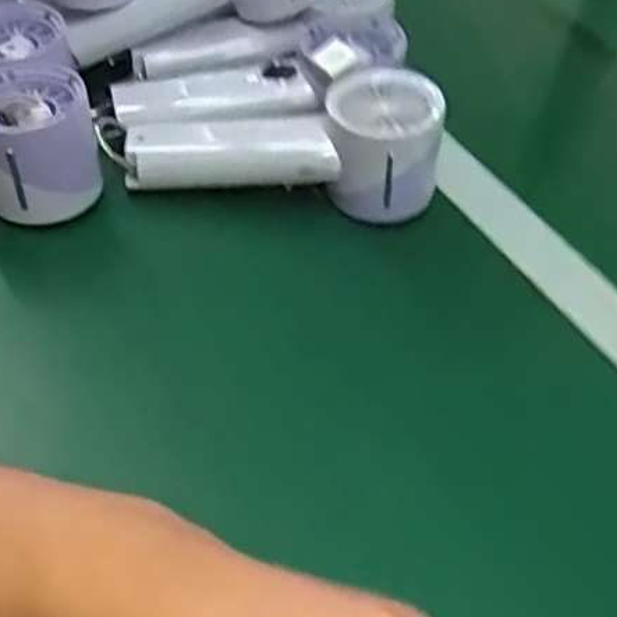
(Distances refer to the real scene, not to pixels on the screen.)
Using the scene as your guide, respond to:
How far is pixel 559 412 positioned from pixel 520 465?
50 millimetres

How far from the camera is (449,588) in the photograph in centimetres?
69.9

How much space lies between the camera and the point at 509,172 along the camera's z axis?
1047 millimetres

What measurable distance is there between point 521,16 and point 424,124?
2.038ft

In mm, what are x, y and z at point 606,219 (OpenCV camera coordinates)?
(336, -101, 1005)

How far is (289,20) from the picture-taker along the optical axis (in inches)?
21.17

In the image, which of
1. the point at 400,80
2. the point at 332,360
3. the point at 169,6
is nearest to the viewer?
the point at 400,80

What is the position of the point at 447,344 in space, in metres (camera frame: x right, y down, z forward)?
(0.097, 0.025, 0.620)

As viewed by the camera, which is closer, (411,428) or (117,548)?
(117,548)

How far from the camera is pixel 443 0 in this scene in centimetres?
95.3

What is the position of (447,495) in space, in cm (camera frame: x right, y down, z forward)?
(10.6, 14.2, 67.6)

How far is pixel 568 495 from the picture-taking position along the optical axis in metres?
0.687

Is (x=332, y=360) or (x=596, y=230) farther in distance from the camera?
(x=596, y=230)

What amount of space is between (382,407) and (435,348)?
5.7cm

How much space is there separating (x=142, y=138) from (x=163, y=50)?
0.098 metres

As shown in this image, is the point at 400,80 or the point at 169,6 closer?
the point at 400,80

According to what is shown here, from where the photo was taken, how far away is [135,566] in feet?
0.838

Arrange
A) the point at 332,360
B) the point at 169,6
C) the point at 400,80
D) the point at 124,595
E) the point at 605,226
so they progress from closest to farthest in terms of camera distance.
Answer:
the point at 124,595, the point at 400,80, the point at 169,6, the point at 332,360, the point at 605,226

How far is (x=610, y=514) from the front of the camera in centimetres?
69.1

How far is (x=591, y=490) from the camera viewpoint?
0.686 meters

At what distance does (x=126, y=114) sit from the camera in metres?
0.490

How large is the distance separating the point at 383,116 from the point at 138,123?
0.453 feet

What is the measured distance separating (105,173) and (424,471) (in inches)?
13.41
